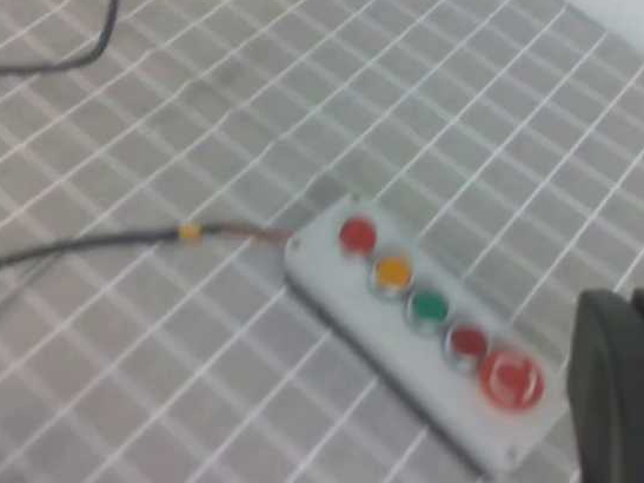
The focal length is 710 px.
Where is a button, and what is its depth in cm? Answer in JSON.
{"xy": [510, 376], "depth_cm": 43.2}
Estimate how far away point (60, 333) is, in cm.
50.6
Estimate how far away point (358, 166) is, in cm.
60.5
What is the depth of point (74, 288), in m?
0.525
